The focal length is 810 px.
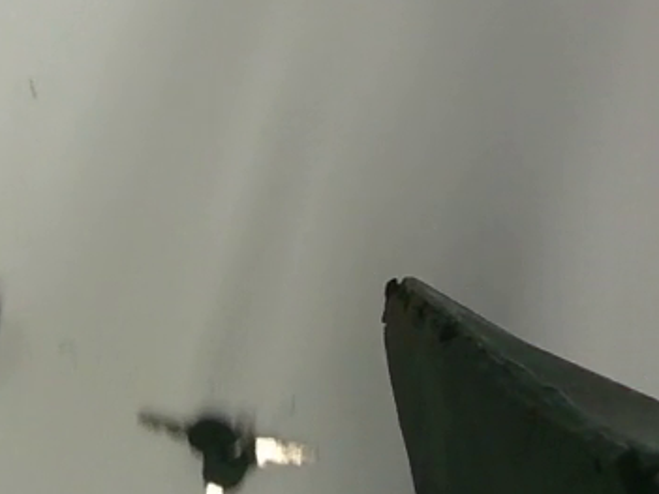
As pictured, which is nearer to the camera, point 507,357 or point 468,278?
point 507,357

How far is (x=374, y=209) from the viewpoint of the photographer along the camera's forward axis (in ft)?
1.539

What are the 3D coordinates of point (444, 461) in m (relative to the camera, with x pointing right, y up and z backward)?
(0.015, -0.030, -0.122)

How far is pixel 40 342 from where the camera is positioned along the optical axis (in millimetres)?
469

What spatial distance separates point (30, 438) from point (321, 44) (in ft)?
0.969

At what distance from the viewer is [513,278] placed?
0.447 m

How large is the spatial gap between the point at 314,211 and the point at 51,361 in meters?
0.178

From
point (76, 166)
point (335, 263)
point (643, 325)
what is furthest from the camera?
point (76, 166)

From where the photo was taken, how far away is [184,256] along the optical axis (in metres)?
0.475

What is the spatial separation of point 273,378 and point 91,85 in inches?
9.21

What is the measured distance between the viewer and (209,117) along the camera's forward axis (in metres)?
0.503

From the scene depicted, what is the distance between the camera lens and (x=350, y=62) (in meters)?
0.502

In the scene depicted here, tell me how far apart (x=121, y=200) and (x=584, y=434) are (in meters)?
0.437

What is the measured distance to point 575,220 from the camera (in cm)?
45.2

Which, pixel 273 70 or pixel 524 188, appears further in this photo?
pixel 273 70

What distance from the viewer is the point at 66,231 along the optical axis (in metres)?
0.490

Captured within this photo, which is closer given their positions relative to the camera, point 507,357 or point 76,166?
point 507,357

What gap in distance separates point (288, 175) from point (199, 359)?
11.9cm

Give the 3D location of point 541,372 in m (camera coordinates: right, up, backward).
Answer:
(0.025, -0.015, -0.106)

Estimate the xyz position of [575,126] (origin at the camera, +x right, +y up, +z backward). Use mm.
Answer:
(130, 66, -470)

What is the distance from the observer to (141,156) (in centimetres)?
50.0

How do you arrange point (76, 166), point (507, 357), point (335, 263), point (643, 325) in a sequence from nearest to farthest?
point (507, 357) < point (643, 325) < point (335, 263) < point (76, 166)

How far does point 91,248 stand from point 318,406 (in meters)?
0.168
